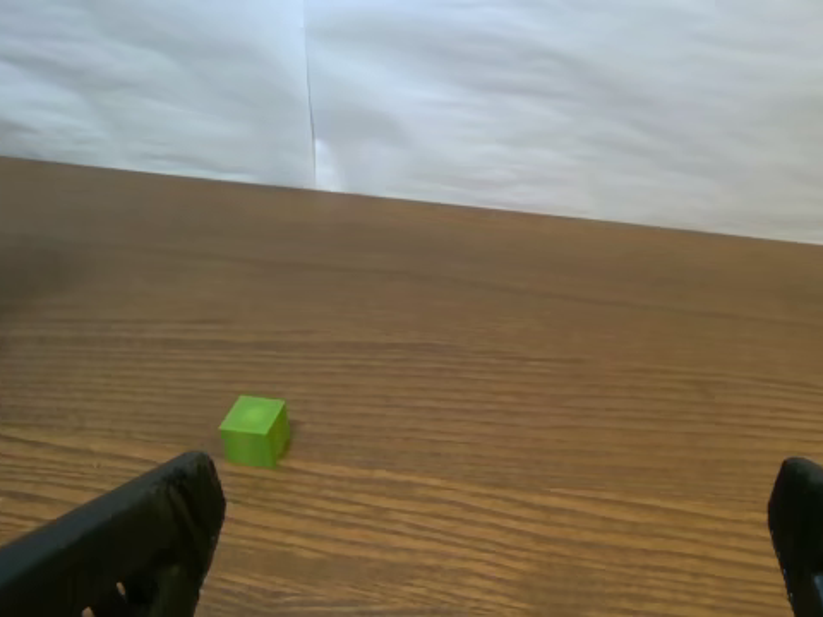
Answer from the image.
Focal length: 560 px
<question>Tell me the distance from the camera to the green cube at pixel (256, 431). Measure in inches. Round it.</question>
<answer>I'd say 12 inches.</answer>
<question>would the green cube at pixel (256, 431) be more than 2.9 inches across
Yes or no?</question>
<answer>No</answer>
